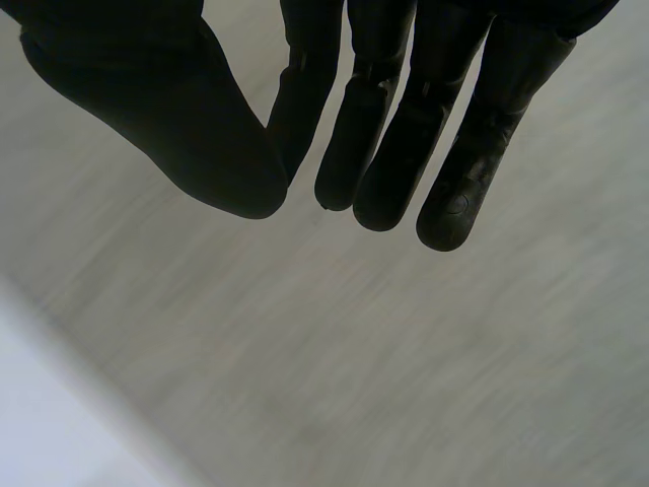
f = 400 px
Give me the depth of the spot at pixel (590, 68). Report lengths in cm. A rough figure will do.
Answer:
50
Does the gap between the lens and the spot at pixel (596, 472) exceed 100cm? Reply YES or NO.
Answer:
NO.
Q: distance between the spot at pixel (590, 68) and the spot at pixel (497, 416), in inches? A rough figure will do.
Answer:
18
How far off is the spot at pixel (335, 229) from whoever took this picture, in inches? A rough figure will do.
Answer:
20
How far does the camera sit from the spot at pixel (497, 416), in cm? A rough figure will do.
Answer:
52
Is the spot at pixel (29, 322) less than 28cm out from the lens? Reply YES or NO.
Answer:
NO.
